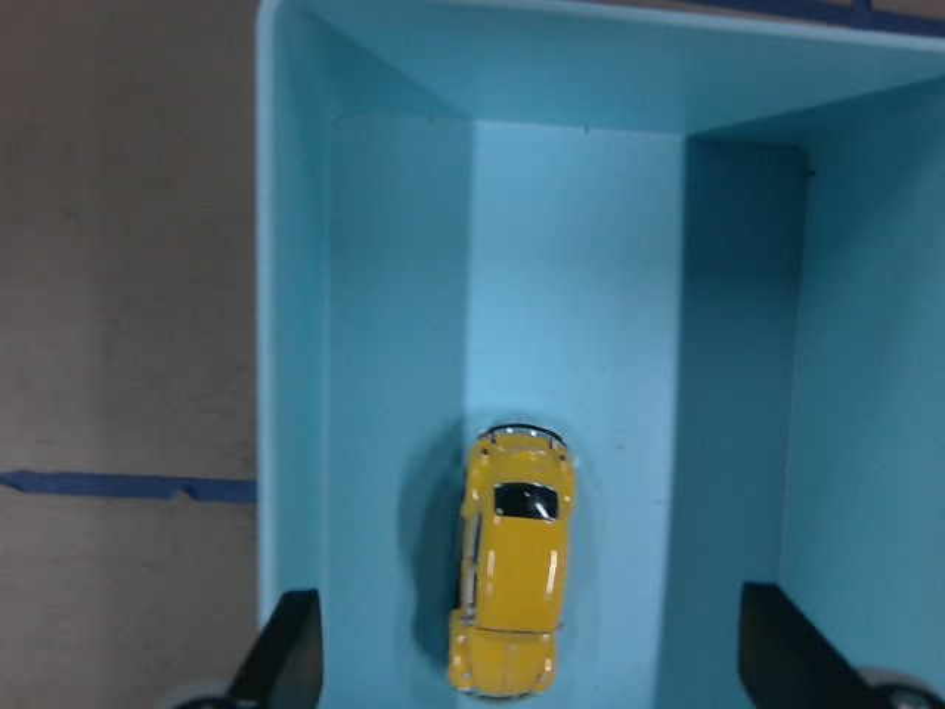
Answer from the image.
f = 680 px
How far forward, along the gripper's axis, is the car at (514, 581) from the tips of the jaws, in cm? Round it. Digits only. 11
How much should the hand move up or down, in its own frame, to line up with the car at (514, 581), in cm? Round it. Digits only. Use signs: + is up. -4
